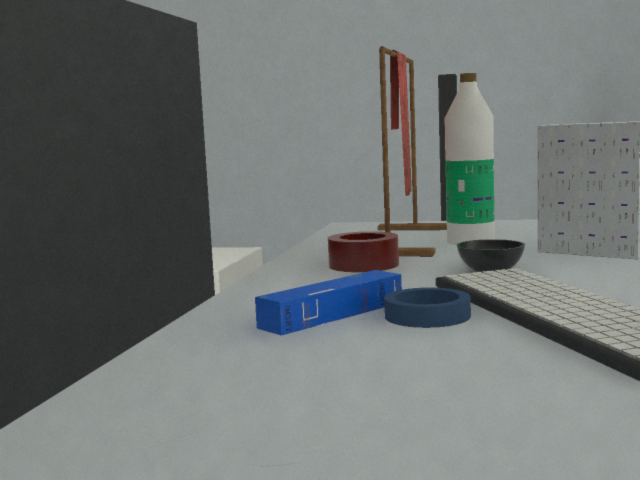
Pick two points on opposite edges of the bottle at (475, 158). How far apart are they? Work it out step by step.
Physical span ≈ 8.6 cm
Opposite edges: (445, 159), (493, 158)
Apparent span = sqrt((493 - 445)^2 + (159 - 158)^2) = 48 px
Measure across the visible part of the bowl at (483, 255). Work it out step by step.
Physical span ≈ 8.8 cm
Opposite edges: (460, 255), (521, 255)
Apparent span = 521 - 460 = 61 px
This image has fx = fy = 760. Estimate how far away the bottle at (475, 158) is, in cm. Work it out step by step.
Depth = focal length * physical span / apparent span = 760 * 8.6 / 48 = 136.2 cm
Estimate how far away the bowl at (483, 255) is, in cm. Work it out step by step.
Depth = focal length * physical span / apparent span = 760 * 8.8 / 61 = 109.6 cm
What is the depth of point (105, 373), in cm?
73.5
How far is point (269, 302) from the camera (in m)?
0.85
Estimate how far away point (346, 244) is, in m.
1.18
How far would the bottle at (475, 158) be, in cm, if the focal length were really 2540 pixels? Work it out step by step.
Depth = focal length * physical span / apparent span = 2540 * 8.6 / 48 = 455.1 cm
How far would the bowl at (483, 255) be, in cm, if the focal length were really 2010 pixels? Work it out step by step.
Depth = focal length * physical span / apparent span = 2010 * 8.8 / 61 = 290.0 cm
